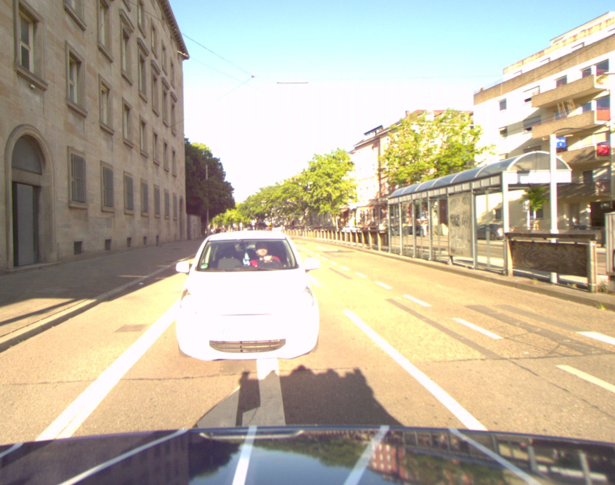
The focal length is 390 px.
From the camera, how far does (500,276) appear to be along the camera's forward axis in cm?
1138

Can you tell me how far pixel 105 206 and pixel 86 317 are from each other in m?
12.9

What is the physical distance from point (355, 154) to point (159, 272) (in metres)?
63.2

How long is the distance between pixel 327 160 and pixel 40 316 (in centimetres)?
6219

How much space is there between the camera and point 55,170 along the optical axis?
13246 mm

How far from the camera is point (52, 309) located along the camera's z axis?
7302 millimetres

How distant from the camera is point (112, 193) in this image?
1869cm

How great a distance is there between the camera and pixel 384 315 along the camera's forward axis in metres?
7.23

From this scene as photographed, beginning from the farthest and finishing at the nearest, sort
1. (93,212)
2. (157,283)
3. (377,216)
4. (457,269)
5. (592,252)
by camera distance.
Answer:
(377,216), (93,212), (457,269), (157,283), (592,252)

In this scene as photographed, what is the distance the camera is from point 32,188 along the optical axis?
12.3 m

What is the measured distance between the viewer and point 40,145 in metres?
12.2

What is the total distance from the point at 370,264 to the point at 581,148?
29.4 meters

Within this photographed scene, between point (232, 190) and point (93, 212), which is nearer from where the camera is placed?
point (93, 212)

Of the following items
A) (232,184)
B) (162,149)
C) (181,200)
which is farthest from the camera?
(232,184)

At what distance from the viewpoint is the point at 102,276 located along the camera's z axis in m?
11.9

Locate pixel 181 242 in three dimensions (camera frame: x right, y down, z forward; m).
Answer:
(-11.46, 0.03, 33.45)

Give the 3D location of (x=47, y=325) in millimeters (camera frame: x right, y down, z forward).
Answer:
(-4522, 1432, 6183)

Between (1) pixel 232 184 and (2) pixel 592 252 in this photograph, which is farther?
(1) pixel 232 184

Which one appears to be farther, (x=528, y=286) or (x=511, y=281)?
(x=511, y=281)

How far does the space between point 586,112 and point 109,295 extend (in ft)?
123

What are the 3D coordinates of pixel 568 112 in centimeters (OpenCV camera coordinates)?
(2246, -1161, 3792)

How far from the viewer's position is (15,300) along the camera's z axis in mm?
7763

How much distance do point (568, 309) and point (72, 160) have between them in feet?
53.2
